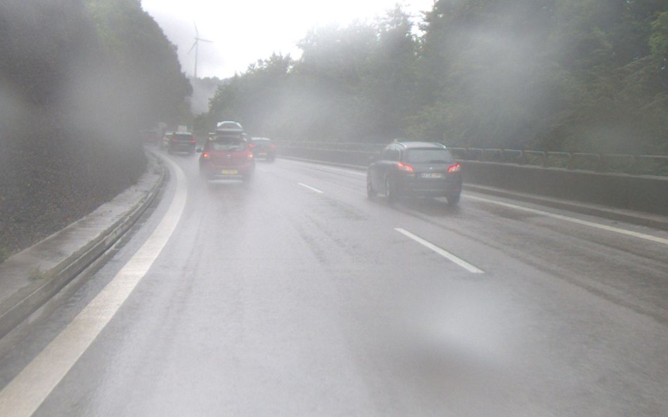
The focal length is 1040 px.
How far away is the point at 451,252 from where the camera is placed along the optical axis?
1453 cm

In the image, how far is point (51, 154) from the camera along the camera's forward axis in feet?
51.9

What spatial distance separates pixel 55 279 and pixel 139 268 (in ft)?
6.39

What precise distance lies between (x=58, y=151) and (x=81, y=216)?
1139 mm

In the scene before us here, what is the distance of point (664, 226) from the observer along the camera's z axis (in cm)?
1901

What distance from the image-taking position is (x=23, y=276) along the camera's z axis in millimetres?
10386

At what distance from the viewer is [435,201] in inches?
954

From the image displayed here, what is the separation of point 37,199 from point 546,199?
49.3 feet

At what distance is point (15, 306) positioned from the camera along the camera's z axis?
28.9 ft

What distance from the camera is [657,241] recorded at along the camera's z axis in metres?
16.7

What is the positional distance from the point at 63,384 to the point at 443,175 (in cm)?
1808

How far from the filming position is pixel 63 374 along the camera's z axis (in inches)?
269

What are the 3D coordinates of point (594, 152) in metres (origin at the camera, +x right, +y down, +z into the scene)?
(10.06, -2.08, 40.66)

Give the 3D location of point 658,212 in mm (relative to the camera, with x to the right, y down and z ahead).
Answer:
(6405, 56, 20859)

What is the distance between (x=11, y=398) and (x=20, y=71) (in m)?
9.83

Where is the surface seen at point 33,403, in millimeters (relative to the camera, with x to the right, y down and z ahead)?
(-1744, 1074, 6080)

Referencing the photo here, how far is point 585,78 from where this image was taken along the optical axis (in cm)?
5039

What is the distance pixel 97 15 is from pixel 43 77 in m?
16.1
